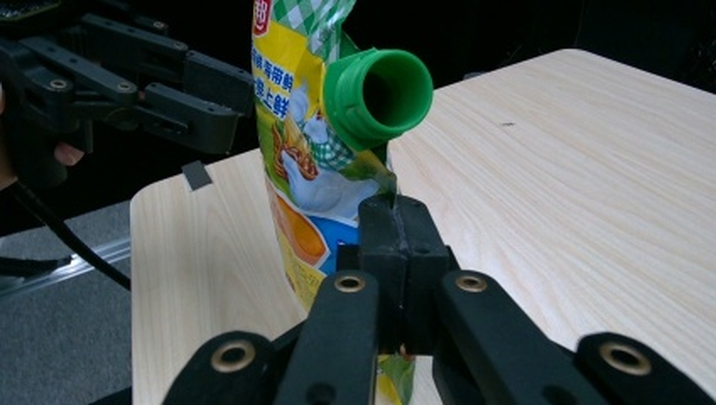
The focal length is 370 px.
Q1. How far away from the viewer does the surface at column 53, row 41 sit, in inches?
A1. Relative to the camera, the surface at column 53, row 41 sits at a depth of 6.7 inches.

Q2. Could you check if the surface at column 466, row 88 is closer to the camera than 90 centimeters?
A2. Yes

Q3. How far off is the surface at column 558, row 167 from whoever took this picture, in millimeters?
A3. The range from the camera to the surface at column 558, row 167 is 330 millimeters.

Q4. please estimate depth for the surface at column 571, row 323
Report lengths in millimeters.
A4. In this image, the depth of the surface at column 571, row 323 is roughly 224 millimeters.

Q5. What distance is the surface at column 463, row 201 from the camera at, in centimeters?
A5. The depth of the surface at column 463, row 201 is 31.0 centimeters.

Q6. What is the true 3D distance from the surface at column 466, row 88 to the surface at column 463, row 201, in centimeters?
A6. The 3D distance between the surface at column 466, row 88 and the surface at column 463, row 201 comes to 20.7 centimeters.

